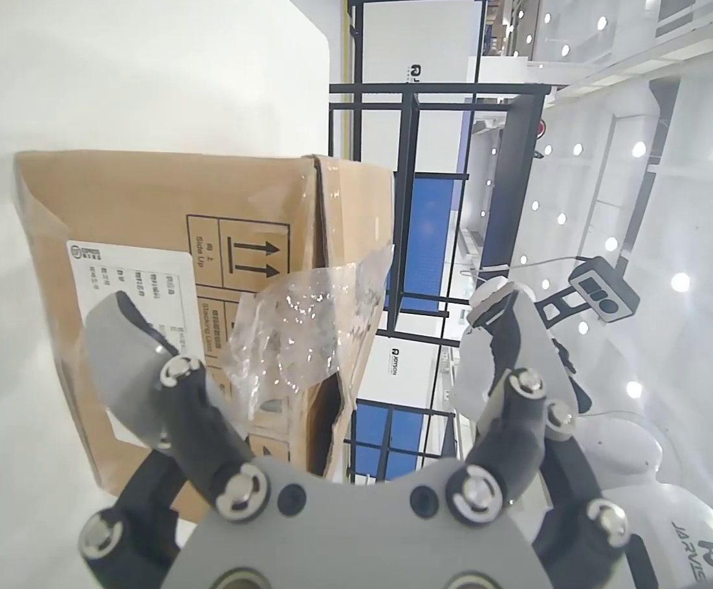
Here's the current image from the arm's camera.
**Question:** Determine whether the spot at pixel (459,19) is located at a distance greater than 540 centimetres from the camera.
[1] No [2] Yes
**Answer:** 1

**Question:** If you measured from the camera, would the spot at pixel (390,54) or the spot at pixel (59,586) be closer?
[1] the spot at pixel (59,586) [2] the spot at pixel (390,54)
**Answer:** 1

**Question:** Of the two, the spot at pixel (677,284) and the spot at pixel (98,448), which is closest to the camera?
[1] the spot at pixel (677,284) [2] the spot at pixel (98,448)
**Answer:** 2

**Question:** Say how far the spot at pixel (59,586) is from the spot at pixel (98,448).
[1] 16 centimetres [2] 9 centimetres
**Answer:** 2

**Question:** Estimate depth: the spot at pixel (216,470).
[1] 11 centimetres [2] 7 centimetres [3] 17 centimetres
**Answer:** 2

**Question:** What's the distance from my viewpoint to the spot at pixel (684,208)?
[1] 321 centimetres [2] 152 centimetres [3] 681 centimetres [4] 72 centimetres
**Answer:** 1

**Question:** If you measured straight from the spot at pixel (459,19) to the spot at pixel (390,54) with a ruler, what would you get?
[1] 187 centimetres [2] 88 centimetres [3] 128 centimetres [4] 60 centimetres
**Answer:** 4

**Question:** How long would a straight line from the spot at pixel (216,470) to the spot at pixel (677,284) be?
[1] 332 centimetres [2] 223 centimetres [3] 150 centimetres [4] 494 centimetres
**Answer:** 4

